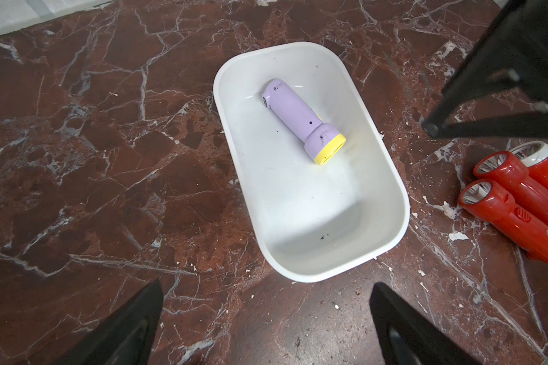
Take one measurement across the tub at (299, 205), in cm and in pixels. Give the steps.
True size ≈ 24.6 cm
Opposite edges: (267, 48), (351, 267)
Size in the image = sqrt((351 - 267)^2 + (267 - 48)^2) = 235 px
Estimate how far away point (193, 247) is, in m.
0.253
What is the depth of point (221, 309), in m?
0.238
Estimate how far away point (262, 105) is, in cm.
31.3
